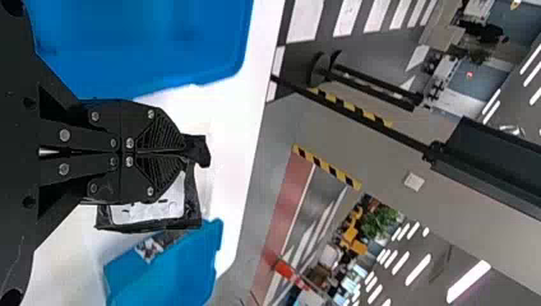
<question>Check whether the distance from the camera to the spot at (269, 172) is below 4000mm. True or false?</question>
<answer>true</answer>
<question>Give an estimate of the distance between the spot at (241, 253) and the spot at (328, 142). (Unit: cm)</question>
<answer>181.3cm</answer>
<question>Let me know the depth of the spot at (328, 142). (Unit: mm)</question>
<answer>2647mm</answer>
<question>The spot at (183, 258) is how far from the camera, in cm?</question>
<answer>65.3cm</answer>
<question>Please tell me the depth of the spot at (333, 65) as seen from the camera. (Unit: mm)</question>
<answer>2668mm</answer>
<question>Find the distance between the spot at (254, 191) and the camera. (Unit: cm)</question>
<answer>278.0cm</answer>
